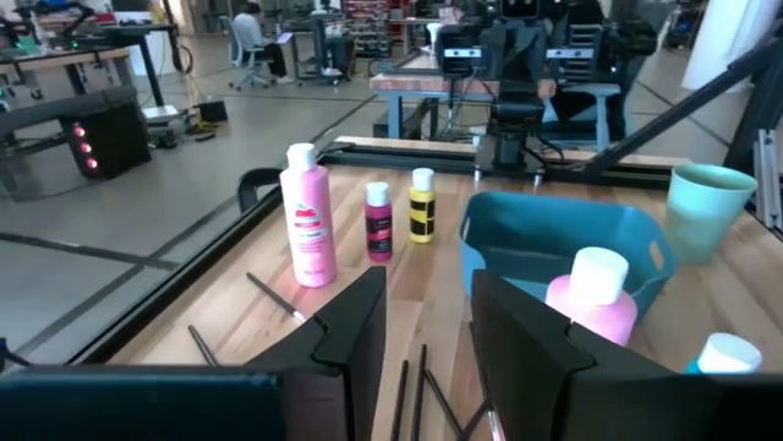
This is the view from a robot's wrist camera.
Q: Is the gripper currently to the right of the small magenta bottle seen at (379, 206), so that it must move left?
Options: Yes | No
A: Yes
Q: How far is the pink bottle seen at (302, 178) from me, looking through this camera?
Options: 232 millimeters | 402 millimeters
A: 402 millimeters
Q: The pink bottle seen at (302, 178): left or right of the hand?
Options: right | left
A: left
Q: i need the depth for the small magenta bottle seen at (379, 206)
Options: 473 millimeters | 315 millimeters
A: 473 millimeters
